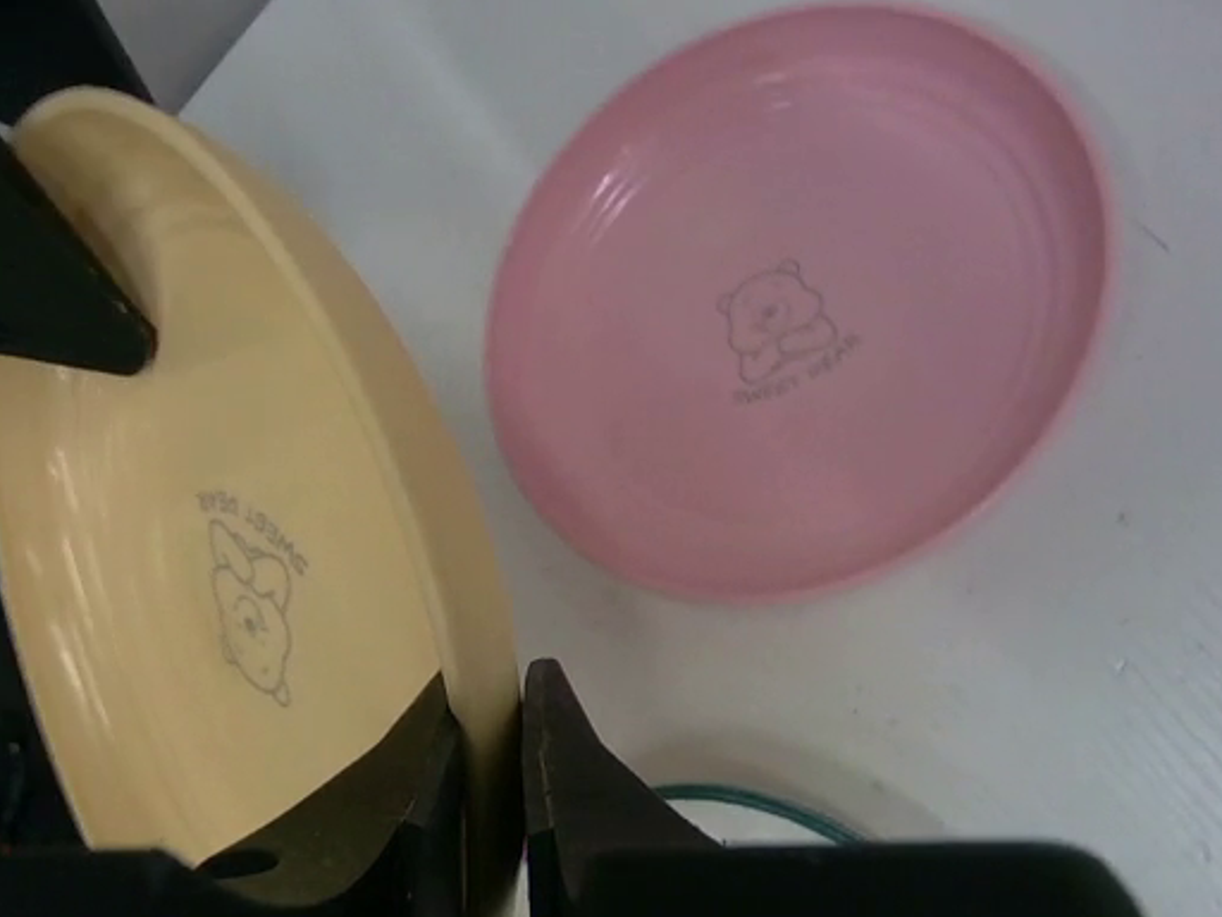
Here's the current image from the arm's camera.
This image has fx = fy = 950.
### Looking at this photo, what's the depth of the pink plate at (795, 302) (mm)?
304 mm

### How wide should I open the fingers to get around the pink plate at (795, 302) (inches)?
7.8 in

